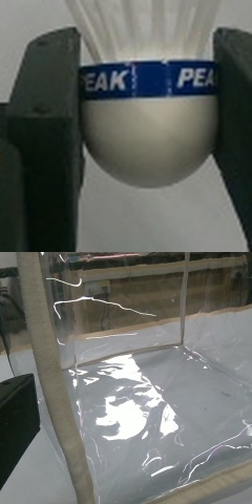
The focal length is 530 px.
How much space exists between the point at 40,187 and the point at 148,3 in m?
0.040

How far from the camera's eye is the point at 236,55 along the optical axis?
9.5cm

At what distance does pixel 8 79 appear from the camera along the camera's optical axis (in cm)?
18.6

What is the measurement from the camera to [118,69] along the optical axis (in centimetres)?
9.5

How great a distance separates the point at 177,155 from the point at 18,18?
118mm

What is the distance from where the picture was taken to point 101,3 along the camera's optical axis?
98mm

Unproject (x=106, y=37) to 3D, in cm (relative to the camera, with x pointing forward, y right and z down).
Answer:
(10.0, -0.4, -1.7)

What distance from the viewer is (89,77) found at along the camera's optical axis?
97 mm

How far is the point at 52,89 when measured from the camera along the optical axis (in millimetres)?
84

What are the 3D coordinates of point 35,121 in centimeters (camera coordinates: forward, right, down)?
(7.6, -1.3, -0.1)

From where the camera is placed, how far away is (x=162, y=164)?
0.098 metres

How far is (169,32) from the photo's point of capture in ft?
0.325

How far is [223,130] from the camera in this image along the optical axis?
0.099 meters

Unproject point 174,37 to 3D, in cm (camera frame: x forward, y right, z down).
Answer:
(10.0, 0.9, -1.7)
